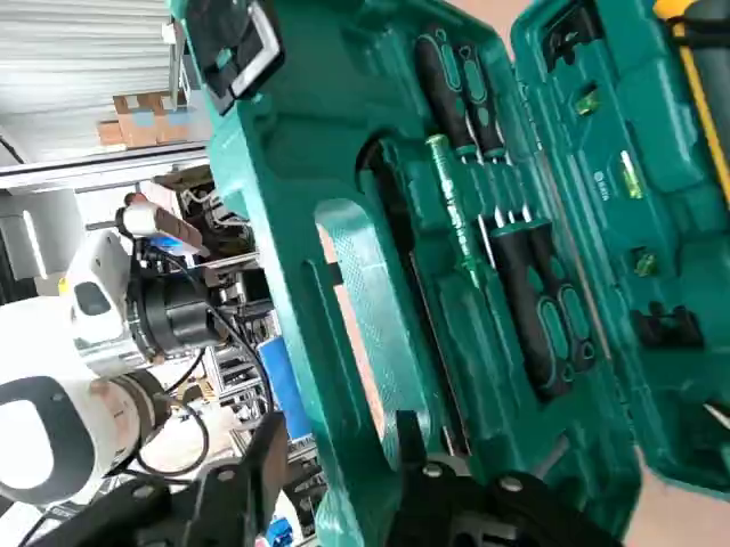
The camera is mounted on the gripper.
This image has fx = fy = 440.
The spot at (x=397, y=419) further away than the spot at (x=341, y=255)?
A: Yes B: No
B
Which is farther from the spot the photo was taken from, the spot at (x=529, y=286) or the spot at (x=650, y=295)?
A: the spot at (x=529, y=286) B: the spot at (x=650, y=295)
B
checking depth order, the spot at (x=119, y=504) or the spot at (x=542, y=343) nearer the camera?
A: the spot at (x=542, y=343) B: the spot at (x=119, y=504)
B
Depth estimate for the spot at (x=551, y=323), please.
A: 78.7 centimetres B: 42.8 centimetres C: 23.3 centimetres
C
What distance is there between the spot at (x=650, y=295) and the spot at (x=119, y=504)?
A: 19.4 centimetres B: 12.3 centimetres C: 30.6 centimetres
C
What distance separates the spot at (x=529, y=286) from the spot at (x=397, y=419)?
A: 12.4 centimetres B: 7.6 centimetres C: 20.4 centimetres
A
